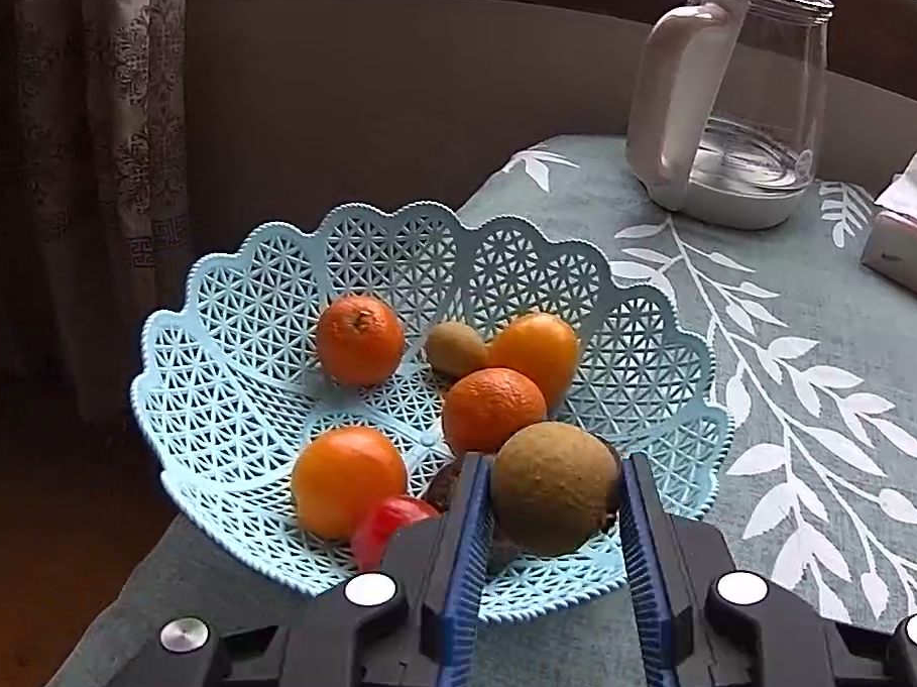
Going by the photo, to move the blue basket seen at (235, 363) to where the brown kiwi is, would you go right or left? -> right
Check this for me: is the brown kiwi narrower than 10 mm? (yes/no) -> no
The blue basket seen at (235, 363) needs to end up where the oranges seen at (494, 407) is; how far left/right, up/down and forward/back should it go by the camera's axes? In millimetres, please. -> 109 mm right, 14 mm down, 8 mm back
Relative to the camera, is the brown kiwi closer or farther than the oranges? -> closer
